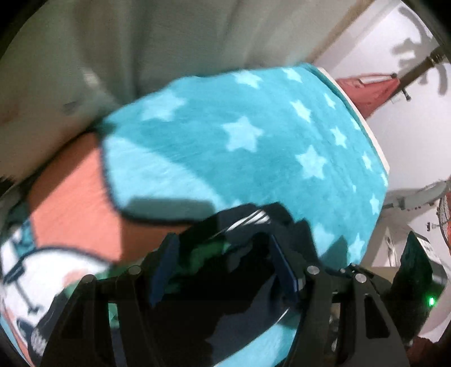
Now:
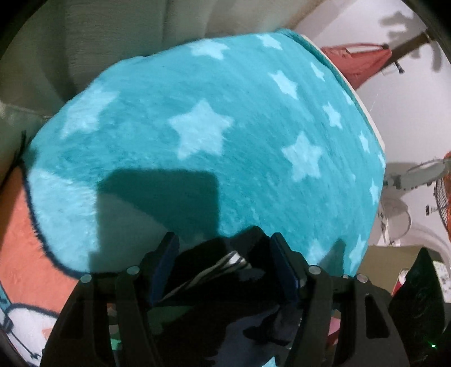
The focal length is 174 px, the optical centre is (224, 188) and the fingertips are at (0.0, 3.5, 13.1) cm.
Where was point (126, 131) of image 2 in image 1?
[193, 126]
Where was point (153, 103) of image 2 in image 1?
[212, 112]
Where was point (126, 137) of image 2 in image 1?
[192, 130]
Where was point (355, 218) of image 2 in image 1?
[353, 215]
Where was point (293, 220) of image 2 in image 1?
[302, 204]
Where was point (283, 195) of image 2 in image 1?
[295, 186]
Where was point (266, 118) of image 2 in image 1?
[286, 133]
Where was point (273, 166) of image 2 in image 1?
[289, 166]
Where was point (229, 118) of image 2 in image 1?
[262, 130]
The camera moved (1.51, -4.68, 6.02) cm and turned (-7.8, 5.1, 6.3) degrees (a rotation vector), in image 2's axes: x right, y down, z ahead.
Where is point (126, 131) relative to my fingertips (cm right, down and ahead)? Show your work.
Match in image 1: (193, 126)
Lens distortion: too large to triangulate
Depth by eye ≈ 11.5 cm
Right of the camera ≈ -7.6 cm
Down from the camera ≈ -4.4 cm
From the fingertips = (right, down, depth) − fingertips = (-7.6, -4.4, 11.5) − (0.0, 3.5, 13.1) = (-7.6, -7.9, -1.6) cm
Is that point where the fingertips would close? no
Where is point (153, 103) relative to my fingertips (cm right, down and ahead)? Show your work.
Match in image 1: (212, 112)
Lens distortion: too large to triangulate
Depth by eye ≈ 12.5 cm
Right of the camera ≈ -6.0 cm
Down from the camera ≈ -7.1 cm
From the fingertips = (right, down, depth) − fingertips = (-6.0, -7.1, 12.5) − (0.0, 3.5, 13.1) = (-6.0, -10.6, -0.6) cm
Is that point where the fingertips would close? no
